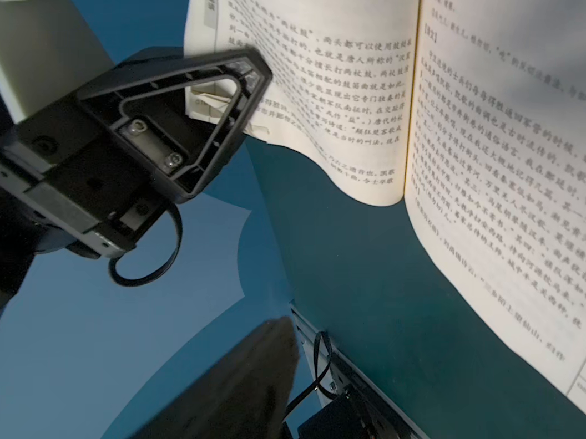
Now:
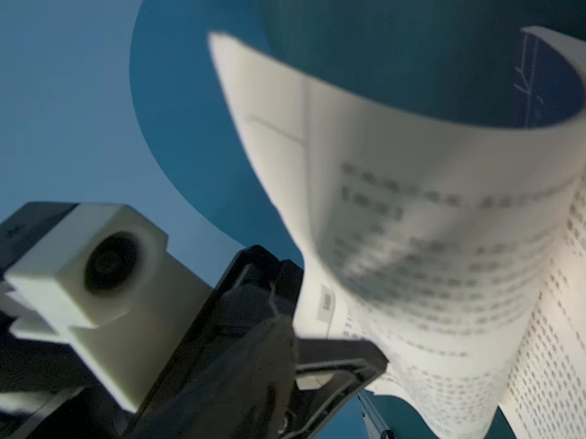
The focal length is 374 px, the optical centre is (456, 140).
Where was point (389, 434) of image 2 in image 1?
[323, 335]
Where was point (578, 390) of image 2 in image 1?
[453, 85]
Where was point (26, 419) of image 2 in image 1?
out of view
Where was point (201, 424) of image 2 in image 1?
on the gripper
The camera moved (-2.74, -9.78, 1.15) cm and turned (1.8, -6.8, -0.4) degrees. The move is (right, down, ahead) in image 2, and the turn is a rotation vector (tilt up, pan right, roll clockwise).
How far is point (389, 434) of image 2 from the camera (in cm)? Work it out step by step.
Match in image 1: (323, 335)
Lens distortion: small, but non-square pixels can throw off triangulation
Depth by eye ≈ 46.4 cm
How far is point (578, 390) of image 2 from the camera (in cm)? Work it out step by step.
Match in image 1: (453, 85)
Lens distortion: small, but non-square pixels can throw off triangulation
Depth by eye ≈ 13.2 cm
